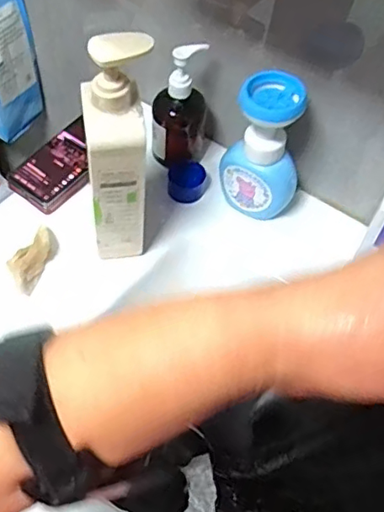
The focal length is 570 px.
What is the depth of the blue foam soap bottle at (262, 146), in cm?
63.2
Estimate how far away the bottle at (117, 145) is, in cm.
57.1
